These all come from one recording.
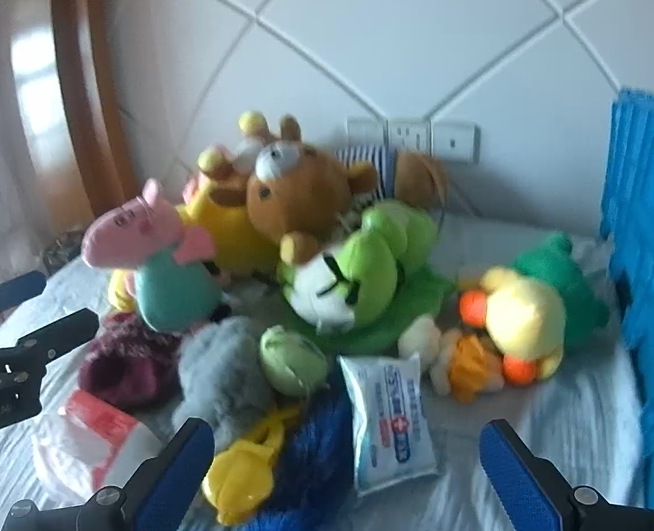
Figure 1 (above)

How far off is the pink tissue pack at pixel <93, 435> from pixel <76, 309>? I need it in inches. 15.8 inches
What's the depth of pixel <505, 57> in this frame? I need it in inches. 19.9 inches
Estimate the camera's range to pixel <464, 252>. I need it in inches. 20.9 inches
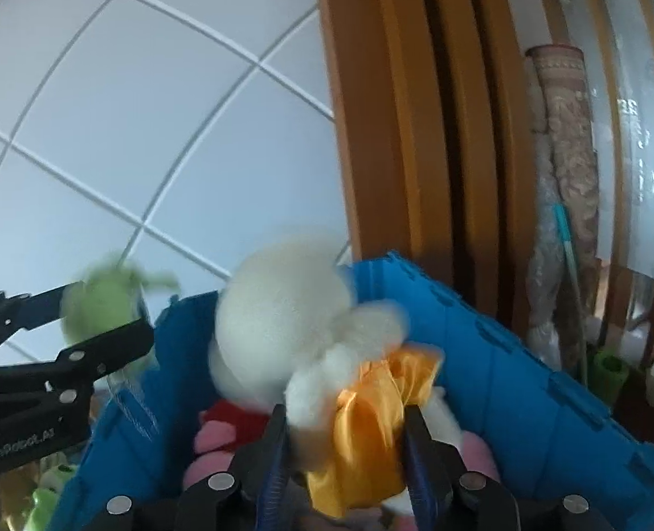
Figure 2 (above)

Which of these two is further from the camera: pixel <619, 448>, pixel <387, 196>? pixel <387, 196>
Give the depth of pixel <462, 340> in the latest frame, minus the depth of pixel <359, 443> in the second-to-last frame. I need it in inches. 4.9 inches
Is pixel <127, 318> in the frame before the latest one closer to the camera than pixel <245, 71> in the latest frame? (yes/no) yes
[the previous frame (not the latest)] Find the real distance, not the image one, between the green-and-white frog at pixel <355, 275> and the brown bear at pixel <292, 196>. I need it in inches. 4.1 inches
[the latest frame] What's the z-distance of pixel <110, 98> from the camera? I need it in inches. 23.3 inches
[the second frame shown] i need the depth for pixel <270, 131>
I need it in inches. 28.3 inches
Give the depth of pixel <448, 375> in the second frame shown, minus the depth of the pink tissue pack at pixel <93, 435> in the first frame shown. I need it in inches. 6.7 inches
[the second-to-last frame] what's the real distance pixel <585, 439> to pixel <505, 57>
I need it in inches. 24.4 inches
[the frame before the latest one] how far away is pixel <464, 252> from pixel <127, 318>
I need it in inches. 20.5 inches
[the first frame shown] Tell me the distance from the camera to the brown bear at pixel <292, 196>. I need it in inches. 13.9 inches
